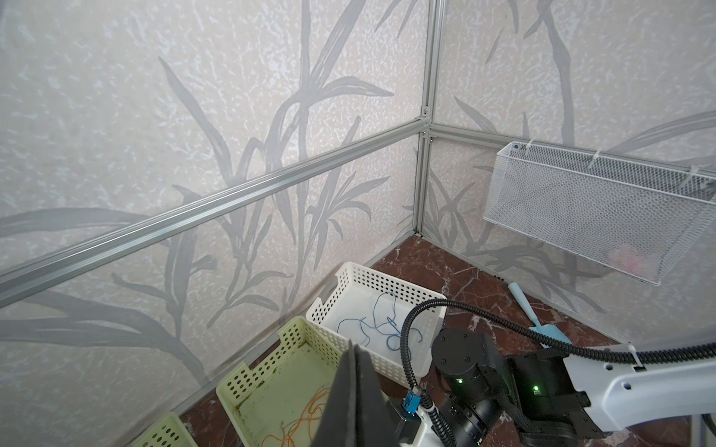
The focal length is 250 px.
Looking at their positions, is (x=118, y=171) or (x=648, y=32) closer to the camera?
(x=118, y=171)

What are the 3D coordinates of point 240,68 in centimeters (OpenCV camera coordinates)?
(-19.5, -24.2, 42.2)

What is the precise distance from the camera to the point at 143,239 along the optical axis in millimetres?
384

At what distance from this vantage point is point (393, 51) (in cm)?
63.6

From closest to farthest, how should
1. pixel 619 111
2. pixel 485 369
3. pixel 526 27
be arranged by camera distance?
1. pixel 485 369
2. pixel 619 111
3. pixel 526 27

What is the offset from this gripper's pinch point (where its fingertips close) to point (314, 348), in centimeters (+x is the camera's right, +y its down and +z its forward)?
(-10.4, 23.9, 52.4)

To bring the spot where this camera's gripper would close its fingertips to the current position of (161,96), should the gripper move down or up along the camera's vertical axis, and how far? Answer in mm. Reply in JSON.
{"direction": "up", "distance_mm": 223}

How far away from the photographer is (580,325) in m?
0.638

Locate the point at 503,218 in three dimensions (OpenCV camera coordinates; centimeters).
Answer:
(38.7, -1.1, 66.1)

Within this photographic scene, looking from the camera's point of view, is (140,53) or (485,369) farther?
(140,53)

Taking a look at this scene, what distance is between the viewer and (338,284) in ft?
2.337

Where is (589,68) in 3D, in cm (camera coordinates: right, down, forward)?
(47.9, -29.7, 51.6)

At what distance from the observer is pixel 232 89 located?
0.424m

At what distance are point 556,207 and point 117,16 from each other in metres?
0.830

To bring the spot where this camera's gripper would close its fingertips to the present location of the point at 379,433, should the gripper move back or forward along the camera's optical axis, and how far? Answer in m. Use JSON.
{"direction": "back", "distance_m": 0.035}

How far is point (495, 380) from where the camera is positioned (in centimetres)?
28.5

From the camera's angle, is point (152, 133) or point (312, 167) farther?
point (312, 167)

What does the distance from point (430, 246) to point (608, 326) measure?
0.505m

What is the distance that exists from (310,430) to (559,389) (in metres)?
0.435

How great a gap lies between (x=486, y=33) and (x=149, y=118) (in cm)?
73.2

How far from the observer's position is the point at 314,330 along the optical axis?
0.573 meters

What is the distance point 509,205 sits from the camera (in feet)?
2.081

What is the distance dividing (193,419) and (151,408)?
0.091 m

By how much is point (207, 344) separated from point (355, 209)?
482 millimetres

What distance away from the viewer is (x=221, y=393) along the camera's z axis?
19.26 inches

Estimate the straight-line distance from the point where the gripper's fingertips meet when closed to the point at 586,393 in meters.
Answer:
0.315

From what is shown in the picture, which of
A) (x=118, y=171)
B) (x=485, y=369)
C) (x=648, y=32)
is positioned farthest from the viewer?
(x=648, y=32)
